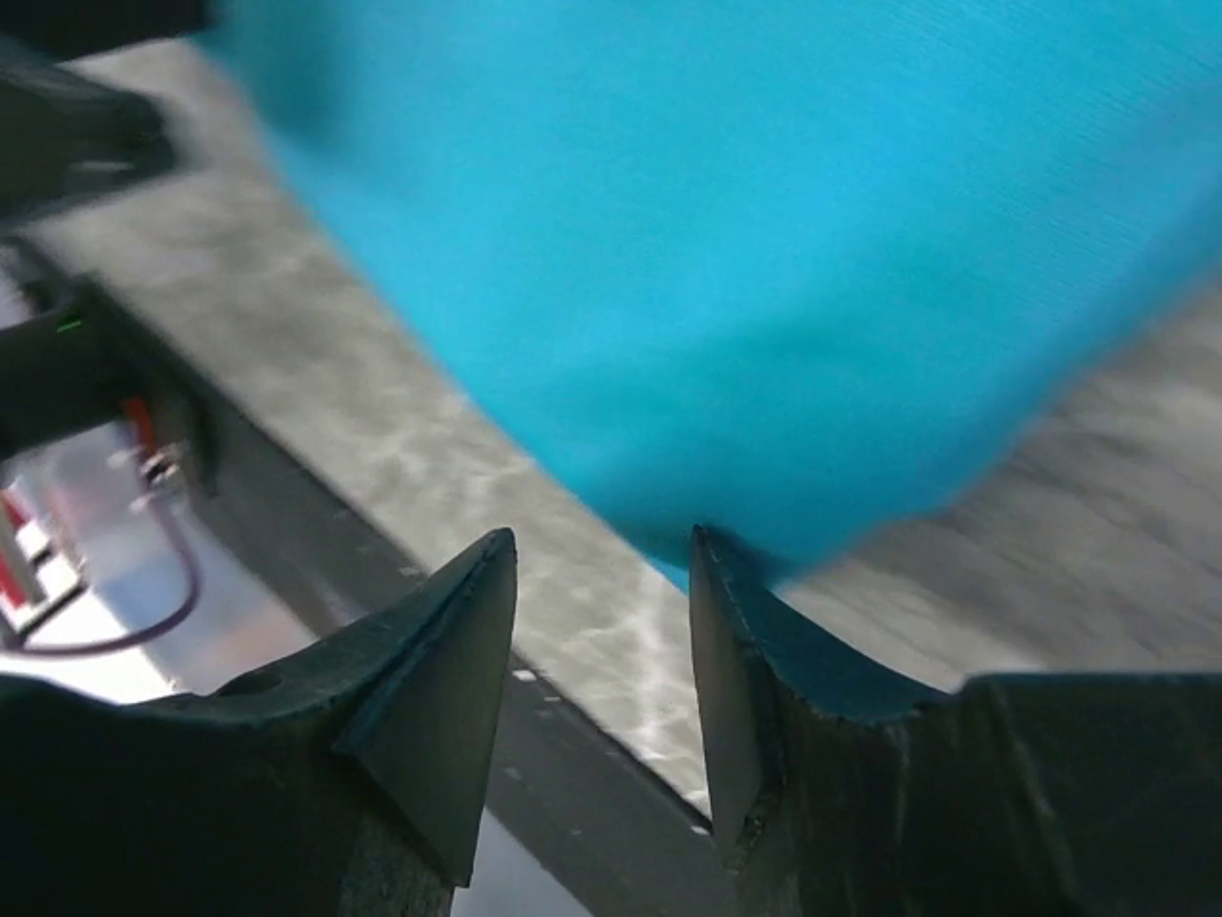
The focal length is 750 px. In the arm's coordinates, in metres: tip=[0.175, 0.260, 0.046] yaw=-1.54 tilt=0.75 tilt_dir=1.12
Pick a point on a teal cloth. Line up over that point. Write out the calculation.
Teal cloth: pixel (766, 262)
Where the gripper would land: (636, 520)
Gap right in the image ≈ 0.025 m
Gap up in the image ≈ 0.059 m
Image right, in the arm's axes = (cos(yaw), sin(yaw)) = (cos(-1.54), sin(-1.54)) = (0.031, -1.000)
Image up, in the arm's axes = (-sin(yaw), cos(yaw)) = (1.000, 0.031)
Move = gap right × image right + gap up × image up = 0.025 × (0.031, -1.000) + 0.059 × (1.000, 0.031) = (0.060, -0.023) m
New position = tip + move = (0.175, 0.260) + (0.060, -0.023) = (0.235, 0.237) m
Distance to move = √(0.060² + (-0.023)²) = 0.064 m
Lined up before the move (within 0.02 m)? 0.064 ≥ 0.02, so no
